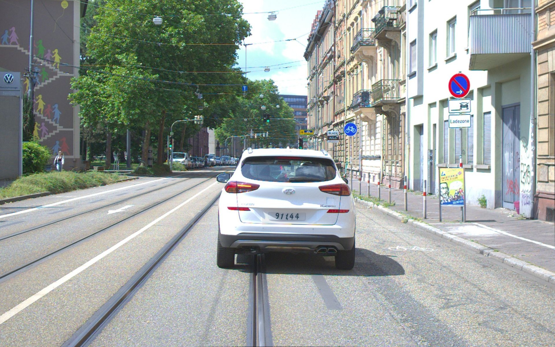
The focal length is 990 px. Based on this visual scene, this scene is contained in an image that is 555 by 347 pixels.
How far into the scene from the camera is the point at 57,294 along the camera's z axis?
10555 mm

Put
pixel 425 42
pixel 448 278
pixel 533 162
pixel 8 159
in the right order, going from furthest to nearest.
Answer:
pixel 8 159
pixel 425 42
pixel 533 162
pixel 448 278

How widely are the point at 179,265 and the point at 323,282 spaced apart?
2.54 m

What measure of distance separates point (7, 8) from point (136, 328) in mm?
71319

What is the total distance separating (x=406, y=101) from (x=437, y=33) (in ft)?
24.1

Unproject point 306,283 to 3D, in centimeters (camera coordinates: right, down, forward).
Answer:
(37, 136, 1192)

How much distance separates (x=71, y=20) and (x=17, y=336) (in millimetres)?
71403

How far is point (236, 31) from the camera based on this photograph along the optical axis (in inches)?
2994

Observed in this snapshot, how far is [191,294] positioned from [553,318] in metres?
3.82

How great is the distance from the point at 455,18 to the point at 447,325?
27.1m

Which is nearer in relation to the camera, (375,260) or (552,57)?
(375,260)

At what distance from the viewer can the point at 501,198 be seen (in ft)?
92.0

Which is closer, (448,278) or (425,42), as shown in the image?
(448,278)

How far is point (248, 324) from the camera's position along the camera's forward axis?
9130 mm

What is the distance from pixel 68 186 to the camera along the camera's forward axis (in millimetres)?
40481

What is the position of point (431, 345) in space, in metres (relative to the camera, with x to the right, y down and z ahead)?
(1.28, 1.44, 8.16)

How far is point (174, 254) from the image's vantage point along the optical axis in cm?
1532

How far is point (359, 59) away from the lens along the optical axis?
69.4 meters

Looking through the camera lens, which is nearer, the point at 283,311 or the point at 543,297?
the point at 283,311

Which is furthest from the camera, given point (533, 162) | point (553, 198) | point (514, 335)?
point (533, 162)

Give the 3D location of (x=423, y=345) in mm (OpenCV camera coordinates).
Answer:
(1229, 1442, 8203)

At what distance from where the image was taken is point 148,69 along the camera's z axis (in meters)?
70.2

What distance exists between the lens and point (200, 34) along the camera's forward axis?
72214 mm
